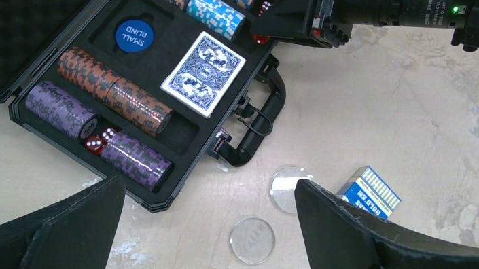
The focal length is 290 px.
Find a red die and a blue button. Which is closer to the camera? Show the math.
Red die: pixel (94, 145), depth ≈ 32.9 cm
Blue button: pixel (134, 32), depth ≈ 37.8 cm
Compare the depths: 32.9 < 37.8
Closer to the camera: red die
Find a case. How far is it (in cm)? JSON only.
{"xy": [11, 17], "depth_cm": 31.9}
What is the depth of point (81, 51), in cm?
33.3
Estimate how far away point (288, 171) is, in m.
0.406
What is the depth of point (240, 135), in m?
0.403
